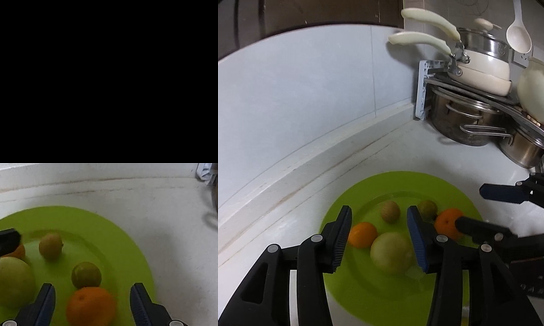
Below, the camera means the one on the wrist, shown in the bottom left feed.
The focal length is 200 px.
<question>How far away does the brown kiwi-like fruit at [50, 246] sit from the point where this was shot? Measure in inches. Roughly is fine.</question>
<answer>8 inches.</answer>
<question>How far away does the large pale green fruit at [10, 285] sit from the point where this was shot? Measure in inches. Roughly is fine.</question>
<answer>6 inches.</answer>
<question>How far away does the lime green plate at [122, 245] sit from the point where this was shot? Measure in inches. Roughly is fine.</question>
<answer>8 inches.</answer>
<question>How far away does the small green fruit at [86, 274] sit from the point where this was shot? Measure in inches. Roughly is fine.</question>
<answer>7 inches.</answer>
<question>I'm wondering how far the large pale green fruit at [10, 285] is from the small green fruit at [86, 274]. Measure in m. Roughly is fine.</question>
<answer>0.07 meters.</answer>
